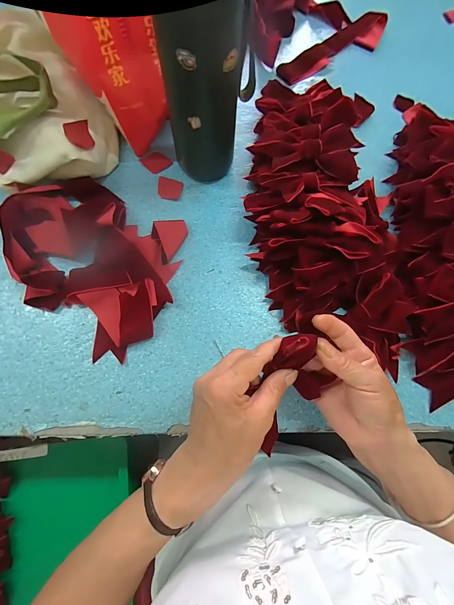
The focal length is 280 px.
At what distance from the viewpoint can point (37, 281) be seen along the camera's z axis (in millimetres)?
332

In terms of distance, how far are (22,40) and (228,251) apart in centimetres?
36.6

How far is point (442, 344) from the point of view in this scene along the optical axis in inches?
12.59

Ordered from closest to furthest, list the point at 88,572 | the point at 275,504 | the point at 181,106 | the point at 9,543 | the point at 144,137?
the point at 88,572 → the point at 275,504 → the point at 181,106 → the point at 144,137 → the point at 9,543

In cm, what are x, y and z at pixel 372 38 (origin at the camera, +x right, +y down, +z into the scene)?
(26.2, -47.6, 50.2)

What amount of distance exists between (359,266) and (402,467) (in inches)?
8.10

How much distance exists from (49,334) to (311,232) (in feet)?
1.095

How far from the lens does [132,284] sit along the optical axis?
1.121ft

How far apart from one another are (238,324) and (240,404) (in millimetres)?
143

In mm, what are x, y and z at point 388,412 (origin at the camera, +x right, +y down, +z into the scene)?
(138, 94, 234)

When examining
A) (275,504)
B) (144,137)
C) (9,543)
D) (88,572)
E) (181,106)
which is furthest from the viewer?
(9,543)

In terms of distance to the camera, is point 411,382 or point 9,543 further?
point 9,543

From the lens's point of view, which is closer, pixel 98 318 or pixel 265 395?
pixel 265 395

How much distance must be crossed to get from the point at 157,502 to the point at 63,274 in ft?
0.922

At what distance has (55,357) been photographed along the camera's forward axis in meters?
0.328

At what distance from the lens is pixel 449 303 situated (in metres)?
0.296

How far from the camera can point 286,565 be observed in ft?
0.619

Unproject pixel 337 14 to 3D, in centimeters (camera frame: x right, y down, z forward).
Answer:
(20.3, -53.0, 51.3)

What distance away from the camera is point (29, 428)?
0.302 m

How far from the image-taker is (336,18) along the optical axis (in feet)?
1.683

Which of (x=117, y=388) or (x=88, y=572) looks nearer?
(x=88, y=572)

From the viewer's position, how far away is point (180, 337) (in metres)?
0.338

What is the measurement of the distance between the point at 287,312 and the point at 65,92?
0.397 m
